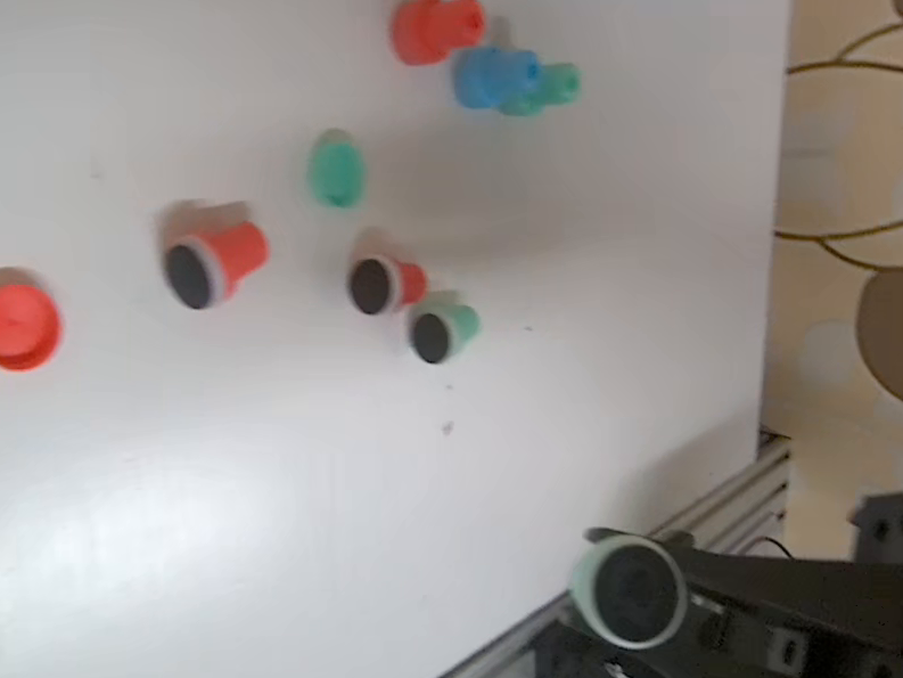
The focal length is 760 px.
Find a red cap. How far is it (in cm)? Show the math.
Location: (13, 317)
Endpoints: (16, 283), (16, 370)
Span in the image = 370 − 283 = 87 px
Real span ≈ 2.7 cm
Distance from the camera = focal length × real span ÷ span in the image = 760 × 2.7 ÷ 87 = 23.6 cm
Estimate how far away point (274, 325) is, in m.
0.316
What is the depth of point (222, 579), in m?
0.318
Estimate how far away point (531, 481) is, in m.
0.457
